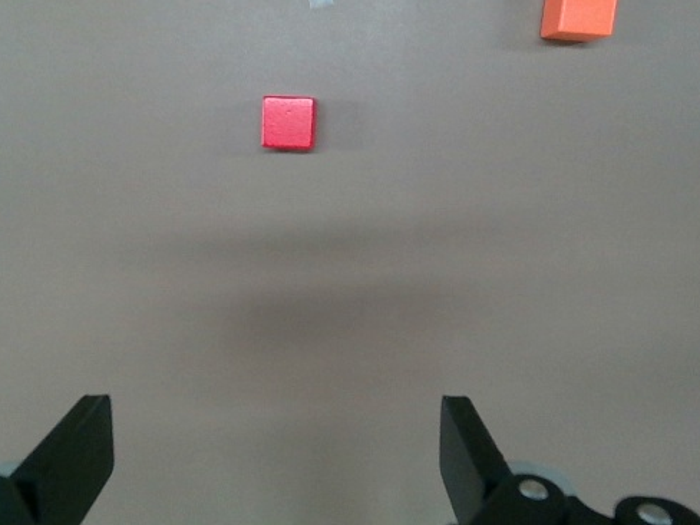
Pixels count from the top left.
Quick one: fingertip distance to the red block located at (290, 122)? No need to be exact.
0.39 meters
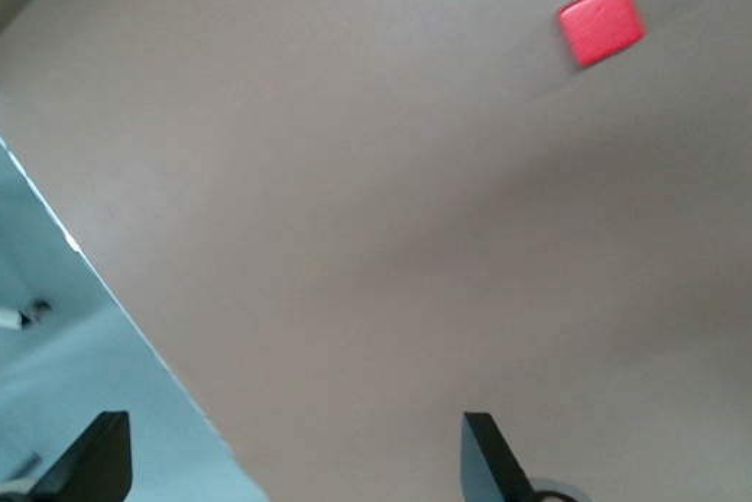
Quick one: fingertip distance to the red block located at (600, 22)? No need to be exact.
0.41 meters
